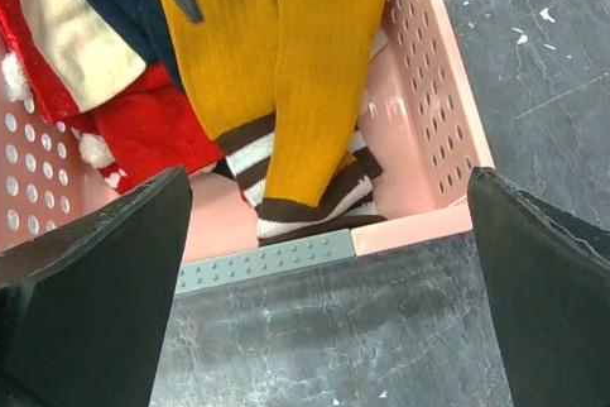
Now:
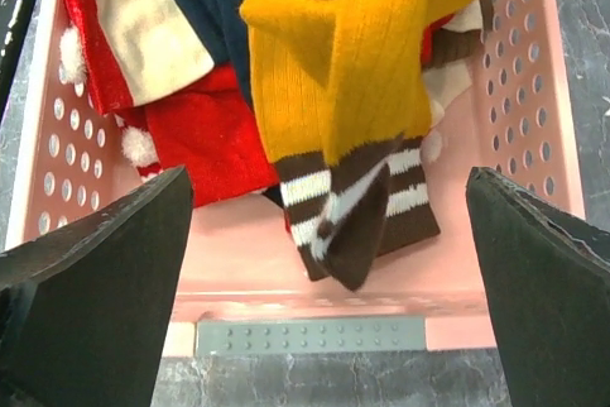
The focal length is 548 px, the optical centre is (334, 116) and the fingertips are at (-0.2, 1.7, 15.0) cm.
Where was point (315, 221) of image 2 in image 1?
[262, 182]
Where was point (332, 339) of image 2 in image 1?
[287, 258]
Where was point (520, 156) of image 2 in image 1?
[437, 112]
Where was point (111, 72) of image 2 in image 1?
[54, 86]
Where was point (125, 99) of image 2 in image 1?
[71, 107]
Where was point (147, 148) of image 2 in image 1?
[102, 150]
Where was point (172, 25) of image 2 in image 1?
[103, 38]
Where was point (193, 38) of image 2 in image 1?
[124, 45]
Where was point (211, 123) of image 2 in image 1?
[155, 117]
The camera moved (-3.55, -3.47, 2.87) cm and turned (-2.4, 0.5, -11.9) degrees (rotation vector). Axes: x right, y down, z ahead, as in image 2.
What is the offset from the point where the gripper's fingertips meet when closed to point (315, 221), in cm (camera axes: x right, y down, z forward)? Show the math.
In image 1: (262, 182)
Lens distortion: small
Corrected for the turn = (262, 182) rotated by (2.4, -0.5, 11.9) degrees = (248, 142)
Disparity in y = 142 - 221 = -79 px
Pixels from centre = 142 - 116 = 26 px
Depth = (focal length * move down - pixels from centre * move ahead) / disparity = (548 * (-3.47) - 26 * 2.87) / (-79) = (-1901.56 - 74.62) / (-79) = -1976.18 / (-79) = 25.0 cm
Right of the camera = (x - centre x) * depth / focal length = (315 - 334) * 25.0 / 548 = -0.9 cm
Down from the camera = (y - centre y) * depth / focal length = (221 - 116) * 25.0 / 548 = 4.8 cm
Offset = (right, down, depth) - fingertips = (-0.9, 4.8, 25.0) - (-0.2, 1.7, 15.0) = (-0.7, 3.1, 10.0) cm
Between the fingers? no
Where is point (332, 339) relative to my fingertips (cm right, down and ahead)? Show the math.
In image 1: (287, 258)
Lens distortion: small
Corrected for the turn = (287, 258) rotated by (2.4, -0.5, 11.9) degrees = (257, 221)
Disparity in y = 221 - 339 = -118 px
Pixels from centre = 221 - 116 = 105 px
Depth = (focal length * move down - pixels from centre * move ahead) / disparity = (548 * (-3.47) - 105 * 2.87) / (-118) = (-1901.56 - 301.35) / (-118) = -2202.91 / (-118) = 18.7 cm
Right of the camera = (x - centre x) * depth / focal length = (332 - 334) * 18.7 / 548 = -0.1 cm
Down from the camera = (y - centre y) * depth / focal length = (339 - 116) * 18.7 / 548 = 7.6 cm
Offset = (right, down, depth) - fingertips = (-0.1, 7.6, 18.7) - (-0.2, 1.7, 15.0) = (0.1, 5.9, 3.7) cm
Between the fingers? no
